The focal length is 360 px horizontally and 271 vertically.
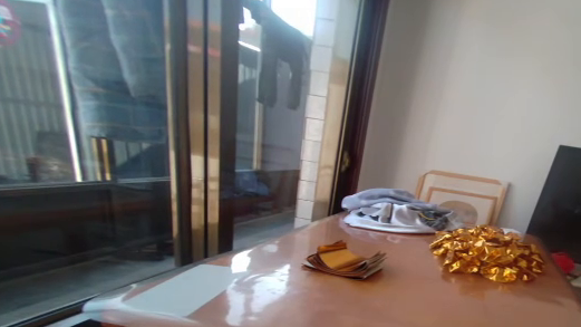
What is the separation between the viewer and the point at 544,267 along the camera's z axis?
2.500 ft

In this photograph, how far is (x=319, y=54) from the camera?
76.13 inches

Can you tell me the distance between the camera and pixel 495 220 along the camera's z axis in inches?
67.16

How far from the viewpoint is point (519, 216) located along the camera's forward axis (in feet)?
5.288

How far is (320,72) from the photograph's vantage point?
193.1cm

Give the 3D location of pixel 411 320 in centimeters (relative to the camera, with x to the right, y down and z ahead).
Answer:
(17.5, 33.0, 50.1)

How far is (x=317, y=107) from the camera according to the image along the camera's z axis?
2.015 meters

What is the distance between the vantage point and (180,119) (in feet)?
3.792

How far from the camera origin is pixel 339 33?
6.175 feet

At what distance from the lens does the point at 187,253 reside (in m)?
1.220

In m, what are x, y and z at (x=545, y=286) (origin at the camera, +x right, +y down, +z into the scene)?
(0.576, 0.361, 0.652)

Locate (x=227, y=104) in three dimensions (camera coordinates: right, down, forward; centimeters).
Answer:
(-13.5, -17.9, 109.7)
